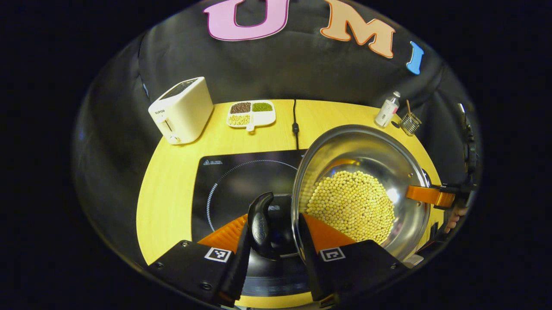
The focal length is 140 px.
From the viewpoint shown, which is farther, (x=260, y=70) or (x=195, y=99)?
(x=260, y=70)

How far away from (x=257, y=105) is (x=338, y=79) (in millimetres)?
342

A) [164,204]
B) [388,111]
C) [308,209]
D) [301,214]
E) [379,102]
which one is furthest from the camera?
[379,102]

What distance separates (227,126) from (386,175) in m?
0.432

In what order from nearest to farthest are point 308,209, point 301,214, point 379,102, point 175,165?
point 301,214 → point 308,209 → point 175,165 → point 379,102

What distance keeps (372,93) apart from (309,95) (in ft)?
1.067

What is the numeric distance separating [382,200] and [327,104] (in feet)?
1.533

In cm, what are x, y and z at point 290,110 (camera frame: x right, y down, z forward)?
(5.1, -19.1, 45.8)

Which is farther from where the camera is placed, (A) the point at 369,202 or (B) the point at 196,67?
(B) the point at 196,67

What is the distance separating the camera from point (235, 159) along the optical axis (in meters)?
0.267

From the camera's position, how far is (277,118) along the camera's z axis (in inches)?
16.78

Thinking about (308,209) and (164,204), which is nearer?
(308,209)

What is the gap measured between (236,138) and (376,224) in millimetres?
391

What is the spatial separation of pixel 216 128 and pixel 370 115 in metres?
0.617

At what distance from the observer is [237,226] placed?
105 millimetres

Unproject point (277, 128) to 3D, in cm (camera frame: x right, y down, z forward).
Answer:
(0.2, -9.8, 39.6)

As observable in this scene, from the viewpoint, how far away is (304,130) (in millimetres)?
394

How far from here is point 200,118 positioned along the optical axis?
1.159ft

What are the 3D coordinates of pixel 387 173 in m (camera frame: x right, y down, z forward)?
(0.198, 0.032, 0.186)

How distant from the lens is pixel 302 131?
389 mm

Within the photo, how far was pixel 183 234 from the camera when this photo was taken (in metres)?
0.194

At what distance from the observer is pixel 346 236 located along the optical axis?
80mm

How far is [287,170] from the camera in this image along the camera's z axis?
25.6 cm
